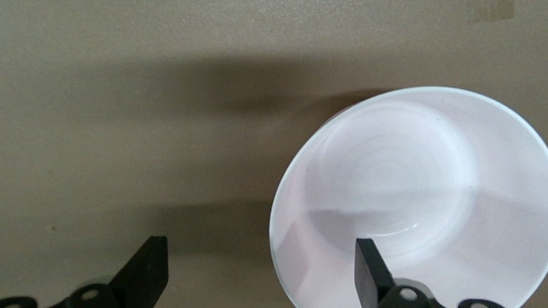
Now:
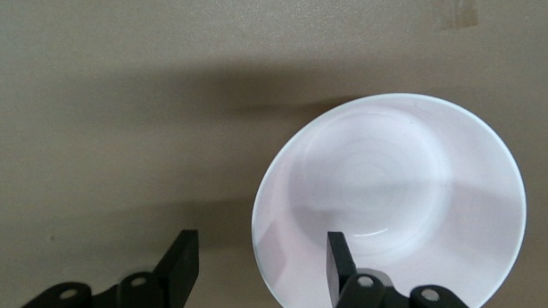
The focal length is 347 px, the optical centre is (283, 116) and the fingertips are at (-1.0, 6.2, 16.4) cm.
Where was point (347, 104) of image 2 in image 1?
[374, 97]
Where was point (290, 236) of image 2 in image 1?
[309, 239]
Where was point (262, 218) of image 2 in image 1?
[280, 221]
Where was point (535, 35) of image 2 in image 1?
out of view
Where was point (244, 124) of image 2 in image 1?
[261, 116]
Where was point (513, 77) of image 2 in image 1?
out of view
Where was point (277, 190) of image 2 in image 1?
[294, 190]
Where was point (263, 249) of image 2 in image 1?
[282, 255]
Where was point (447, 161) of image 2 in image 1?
[474, 161]
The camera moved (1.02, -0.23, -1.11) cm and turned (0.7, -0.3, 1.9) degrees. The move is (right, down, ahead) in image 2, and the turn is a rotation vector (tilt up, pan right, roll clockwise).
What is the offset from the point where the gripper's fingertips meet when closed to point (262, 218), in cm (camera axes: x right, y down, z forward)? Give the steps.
In image 1: (280, 221)
Lens distortion: small
Corrected for the turn = (280, 221) rotated by (-0.7, 0.3, -1.9) degrees = (285, 226)
Parallax in x = 285 - 262 = 23 px
Pixels from centre = 285 - 283 = 2 px
Depth = (focal length * move right - pixels from centre * move ahead) / parallax = (347 * 1.02 - 2 * (-1.11)) / 23 = (353.94 - (-2.22)) / 23 = 356.16 / 23 = 15.5 cm
Right of the camera = (x - centre x) * depth / focal length = (262 - 283) * 15.5 / 347 = -0.9 cm
Down from the camera = (y - centre y) * depth / focal length = (218 - 116) * 15.5 / 347 = 4.6 cm
From the fingertips = (right, down, depth) - fingertips = (-0.9, 4.6, 15.5) - (-1.0, 6.2, 16.4) = (0.1, -1.6, -0.9) cm
Would the fingertips close on that exact spot? maybe
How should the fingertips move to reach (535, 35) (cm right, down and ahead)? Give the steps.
In image 1: out of view, so can't triangulate
Depth by eye ~ 17.6 cm
Right of the camera = (x - centre x) * depth / focal length = (535 - 283) * 17.6 / 347 = 12.8 cm
Down from the camera = (y - centre y) * depth / focal length = (35 - 116) * 17.6 / 347 = -4.1 cm
From the fingertips = (right, down, depth) - fingertips = (12.8, -4.1, 17.6) - (-1.0, 6.2, 16.4) = (13.8, -10.3, 1.2) cm
Would the fingertips close on that exact spot? no
